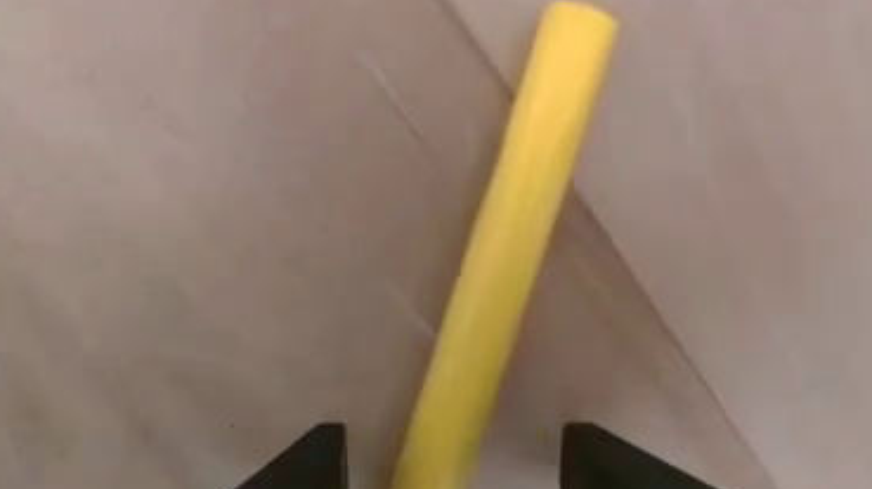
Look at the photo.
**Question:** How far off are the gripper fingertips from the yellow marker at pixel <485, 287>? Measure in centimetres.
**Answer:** ~2.7 centimetres

